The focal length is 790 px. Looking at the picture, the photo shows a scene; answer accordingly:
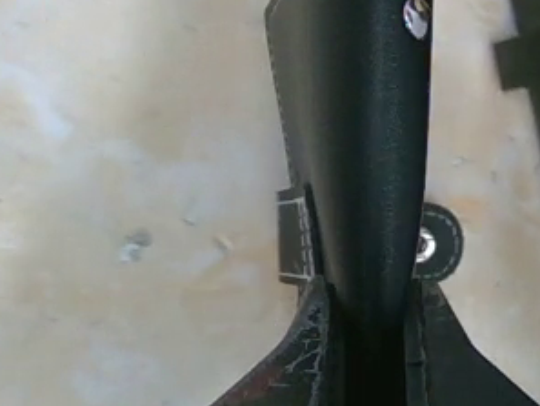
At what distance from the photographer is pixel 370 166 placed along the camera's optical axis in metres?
0.121

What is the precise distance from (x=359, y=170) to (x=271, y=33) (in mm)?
60

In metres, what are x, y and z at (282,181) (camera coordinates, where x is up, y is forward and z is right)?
(0.006, 0.201, 0.004)

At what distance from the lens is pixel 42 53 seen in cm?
18.8

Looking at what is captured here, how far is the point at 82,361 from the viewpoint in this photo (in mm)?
192

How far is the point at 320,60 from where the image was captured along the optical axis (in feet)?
0.414

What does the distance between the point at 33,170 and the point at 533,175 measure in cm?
13.0

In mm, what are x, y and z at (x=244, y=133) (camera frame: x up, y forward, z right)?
(17, 198, -5)

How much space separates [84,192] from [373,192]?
0.296 feet

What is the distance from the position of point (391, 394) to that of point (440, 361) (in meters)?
0.012

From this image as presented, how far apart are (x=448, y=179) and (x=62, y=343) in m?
0.104

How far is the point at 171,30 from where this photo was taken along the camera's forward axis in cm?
19.4

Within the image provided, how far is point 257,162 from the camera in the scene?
19.9cm

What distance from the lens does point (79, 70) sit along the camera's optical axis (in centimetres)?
18.9

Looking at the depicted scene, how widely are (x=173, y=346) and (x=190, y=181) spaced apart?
0.040m

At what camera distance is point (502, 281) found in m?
0.215

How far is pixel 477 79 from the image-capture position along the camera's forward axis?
0.695 ft

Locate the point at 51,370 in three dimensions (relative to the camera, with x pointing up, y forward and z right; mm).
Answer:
(-38, 190, -48)
